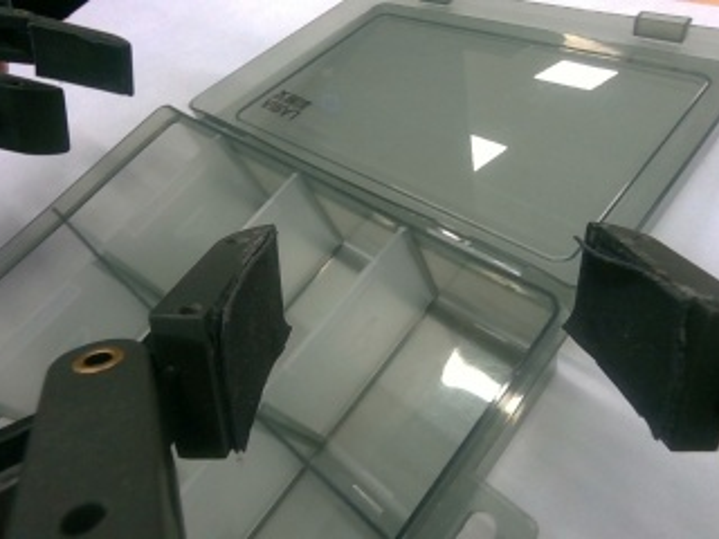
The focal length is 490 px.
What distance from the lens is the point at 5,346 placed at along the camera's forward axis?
173 mm

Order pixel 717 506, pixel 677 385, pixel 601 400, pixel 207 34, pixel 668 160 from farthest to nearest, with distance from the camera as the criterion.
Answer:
pixel 207 34 > pixel 668 160 > pixel 601 400 > pixel 717 506 > pixel 677 385

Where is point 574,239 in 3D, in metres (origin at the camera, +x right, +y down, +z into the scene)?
(0.073, -0.010, 0.162)

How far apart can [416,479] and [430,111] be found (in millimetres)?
157

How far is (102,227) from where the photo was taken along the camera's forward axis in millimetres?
224

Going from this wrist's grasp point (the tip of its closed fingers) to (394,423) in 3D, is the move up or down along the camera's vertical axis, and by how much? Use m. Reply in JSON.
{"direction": "down", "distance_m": 0.042}

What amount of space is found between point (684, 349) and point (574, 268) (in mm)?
93

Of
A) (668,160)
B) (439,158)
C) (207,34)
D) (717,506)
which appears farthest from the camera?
(207,34)

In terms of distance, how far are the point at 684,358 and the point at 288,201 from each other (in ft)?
0.418

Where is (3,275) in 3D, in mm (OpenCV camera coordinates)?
(-143, 2, 206)

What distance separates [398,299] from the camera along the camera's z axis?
15.2 cm

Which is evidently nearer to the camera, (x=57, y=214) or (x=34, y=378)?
(x=34, y=378)

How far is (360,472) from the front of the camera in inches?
5.83

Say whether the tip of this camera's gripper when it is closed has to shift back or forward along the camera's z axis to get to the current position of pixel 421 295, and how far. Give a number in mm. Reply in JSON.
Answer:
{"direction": "forward", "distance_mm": 49}

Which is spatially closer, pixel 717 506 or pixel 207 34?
pixel 717 506

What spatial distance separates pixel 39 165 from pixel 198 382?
324 millimetres

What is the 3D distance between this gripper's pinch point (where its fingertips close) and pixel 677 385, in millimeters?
53

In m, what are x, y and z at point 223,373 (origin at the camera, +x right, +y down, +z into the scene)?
(-0.019, 0.015, 0.070)

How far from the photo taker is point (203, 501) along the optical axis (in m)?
0.124

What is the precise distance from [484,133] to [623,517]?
14.8 centimetres

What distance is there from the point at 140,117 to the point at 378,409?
0.251 meters

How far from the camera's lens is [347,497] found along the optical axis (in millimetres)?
145

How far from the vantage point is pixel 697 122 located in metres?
0.168

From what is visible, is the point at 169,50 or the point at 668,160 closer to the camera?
the point at 668,160

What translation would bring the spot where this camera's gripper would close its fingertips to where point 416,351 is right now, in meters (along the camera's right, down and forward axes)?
(0.002, 0.021, 0.051)

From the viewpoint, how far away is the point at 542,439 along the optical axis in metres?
0.135

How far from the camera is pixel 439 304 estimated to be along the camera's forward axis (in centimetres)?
16.8
